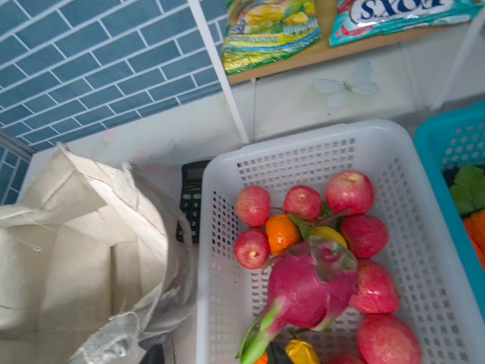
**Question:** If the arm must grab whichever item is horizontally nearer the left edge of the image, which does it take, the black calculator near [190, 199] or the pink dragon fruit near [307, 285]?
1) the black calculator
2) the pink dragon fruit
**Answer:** 1

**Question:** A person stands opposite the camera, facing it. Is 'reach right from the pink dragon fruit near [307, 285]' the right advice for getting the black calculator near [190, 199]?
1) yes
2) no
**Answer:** 1

